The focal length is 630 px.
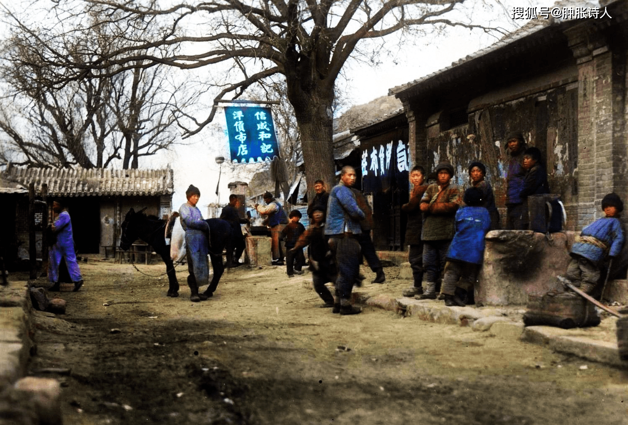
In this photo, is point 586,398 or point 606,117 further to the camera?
point 606,117

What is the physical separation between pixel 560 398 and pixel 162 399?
2.51 metres

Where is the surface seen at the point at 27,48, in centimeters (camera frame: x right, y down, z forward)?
(-598, -341, 1319)

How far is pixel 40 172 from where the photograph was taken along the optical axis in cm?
2664

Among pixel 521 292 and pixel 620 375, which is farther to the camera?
pixel 521 292

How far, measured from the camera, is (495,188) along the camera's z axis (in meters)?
10.9

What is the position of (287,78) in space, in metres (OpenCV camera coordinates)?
(-0.52, -2.64, 12.47)

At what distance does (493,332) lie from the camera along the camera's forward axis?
20.3 feet

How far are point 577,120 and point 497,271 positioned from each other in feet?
10.1

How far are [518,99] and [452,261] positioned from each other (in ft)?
13.7

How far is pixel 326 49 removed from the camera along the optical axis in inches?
507

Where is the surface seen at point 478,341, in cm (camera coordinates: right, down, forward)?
(152, 120, 588)

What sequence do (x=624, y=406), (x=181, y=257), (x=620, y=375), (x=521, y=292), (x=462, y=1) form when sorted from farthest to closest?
(x=462, y=1) > (x=181, y=257) > (x=521, y=292) > (x=620, y=375) > (x=624, y=406)

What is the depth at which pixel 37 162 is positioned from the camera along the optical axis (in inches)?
1283

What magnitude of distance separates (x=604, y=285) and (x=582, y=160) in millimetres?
2411

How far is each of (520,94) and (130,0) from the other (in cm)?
801

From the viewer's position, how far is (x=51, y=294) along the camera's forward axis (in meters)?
10.9

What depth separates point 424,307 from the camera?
7.34 meters

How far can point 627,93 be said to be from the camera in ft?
27.4

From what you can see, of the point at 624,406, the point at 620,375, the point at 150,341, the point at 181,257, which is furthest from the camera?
the point at 181,257

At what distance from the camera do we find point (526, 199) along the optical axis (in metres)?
8.62

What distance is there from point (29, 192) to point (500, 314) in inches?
384

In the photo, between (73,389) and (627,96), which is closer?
(73,389)
